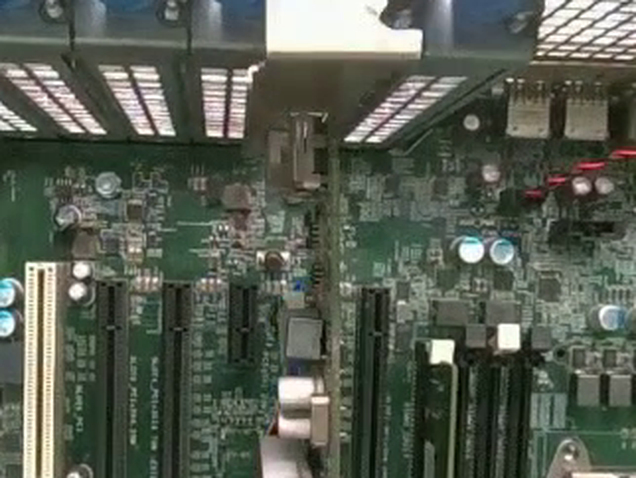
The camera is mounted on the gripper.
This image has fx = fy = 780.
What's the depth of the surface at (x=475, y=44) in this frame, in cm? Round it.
14 cm from the camera.
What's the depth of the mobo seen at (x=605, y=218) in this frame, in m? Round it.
Approximately 0.26 m.
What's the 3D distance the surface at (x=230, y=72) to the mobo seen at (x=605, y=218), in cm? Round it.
It comes to 15 cm.
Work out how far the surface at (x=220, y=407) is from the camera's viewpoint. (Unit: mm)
240 mm, roughly.
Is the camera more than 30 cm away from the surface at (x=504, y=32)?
No
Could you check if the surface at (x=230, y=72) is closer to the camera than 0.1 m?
No
